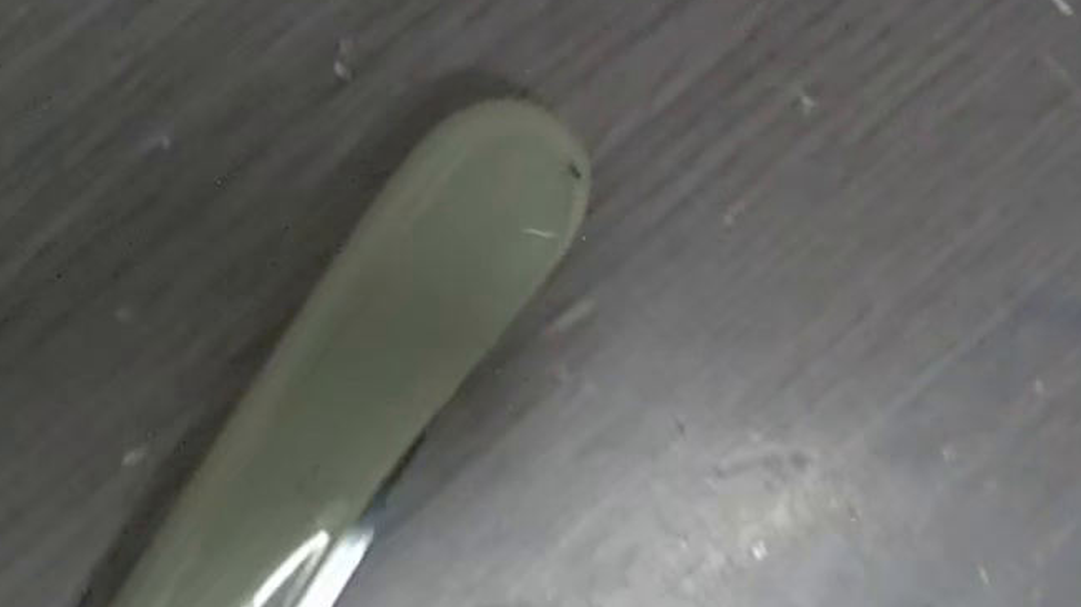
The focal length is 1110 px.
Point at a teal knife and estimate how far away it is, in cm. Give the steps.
Position in the image: (468, 224)
Edges: (233, 411), (372, 502)
Span in the image = sqrt((372 - 233)**2 + (502 - 411)**2) = 166 px
Actual span ~ 2.1 cm
Depth = focal length * actual span / span in the image = 1110 * 2.1 / 166 = 14.0 cm
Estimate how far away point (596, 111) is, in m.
0.148
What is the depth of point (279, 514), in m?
0.140
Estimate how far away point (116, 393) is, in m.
0.141
